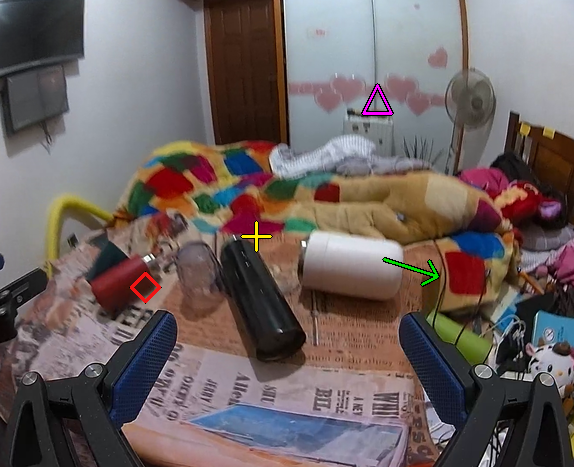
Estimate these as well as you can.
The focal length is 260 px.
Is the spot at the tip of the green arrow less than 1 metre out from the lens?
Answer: yes
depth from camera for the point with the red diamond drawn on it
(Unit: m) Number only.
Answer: 0.403
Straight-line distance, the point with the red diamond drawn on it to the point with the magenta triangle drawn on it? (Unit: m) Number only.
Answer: 2.090
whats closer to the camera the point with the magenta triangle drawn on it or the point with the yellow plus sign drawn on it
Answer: point with the yellow plus sign drawn on it
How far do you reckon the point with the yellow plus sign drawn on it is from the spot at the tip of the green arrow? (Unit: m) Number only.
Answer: 0.446
